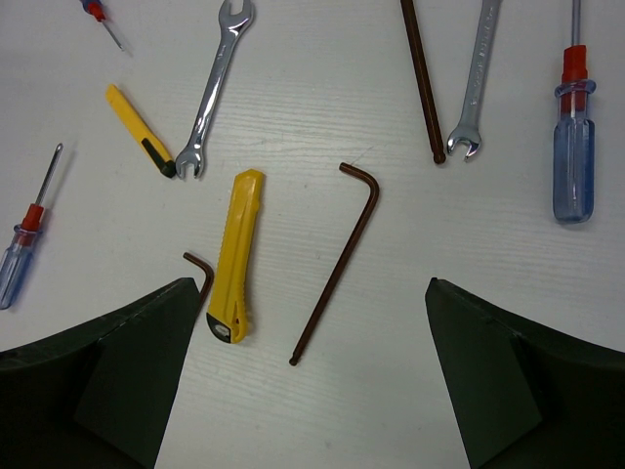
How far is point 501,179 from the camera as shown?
0.24 meters

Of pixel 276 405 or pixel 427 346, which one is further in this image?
pixel 276 405

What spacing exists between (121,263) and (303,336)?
0.554 feet

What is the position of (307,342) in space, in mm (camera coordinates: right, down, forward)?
(-1, 76, 269)

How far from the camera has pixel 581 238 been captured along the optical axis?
0.22 m

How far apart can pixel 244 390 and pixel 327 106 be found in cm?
21.6

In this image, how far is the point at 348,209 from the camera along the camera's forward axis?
267 mm

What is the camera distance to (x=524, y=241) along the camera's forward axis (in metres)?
0.23

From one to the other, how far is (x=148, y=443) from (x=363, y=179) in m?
0.20

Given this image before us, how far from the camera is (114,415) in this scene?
90mm

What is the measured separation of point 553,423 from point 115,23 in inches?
16.04

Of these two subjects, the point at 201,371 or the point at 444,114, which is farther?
the point at 201,371

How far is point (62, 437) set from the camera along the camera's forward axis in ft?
0.24

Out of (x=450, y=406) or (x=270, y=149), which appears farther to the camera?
(x=270, y=149)

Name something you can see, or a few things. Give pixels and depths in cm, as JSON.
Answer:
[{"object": "yellow knife", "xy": [234, 256], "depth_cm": 27.8}, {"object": "silver wrench", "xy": [215, 88], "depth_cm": 30.0}, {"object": "small hex key", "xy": [202, 266], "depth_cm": 29.5}, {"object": "dark hex key", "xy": [342, 259], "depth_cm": 26.2}, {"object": "long hex key", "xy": [420, 78], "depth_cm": 25.1}, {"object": "blue screwdriver", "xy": [573, 156], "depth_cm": 21.7}]

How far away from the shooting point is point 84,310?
330 millimetres

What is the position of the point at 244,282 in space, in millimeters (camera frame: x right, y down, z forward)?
(-48, 37, 286)

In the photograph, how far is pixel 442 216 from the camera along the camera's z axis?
0.814 ft
